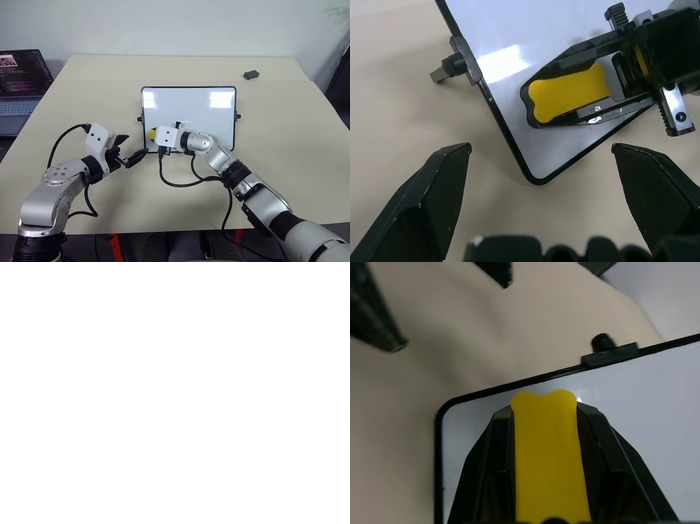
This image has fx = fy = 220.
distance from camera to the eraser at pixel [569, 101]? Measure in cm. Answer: 13.9
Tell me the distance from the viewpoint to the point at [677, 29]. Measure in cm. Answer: 11.8
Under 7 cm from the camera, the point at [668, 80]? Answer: nope
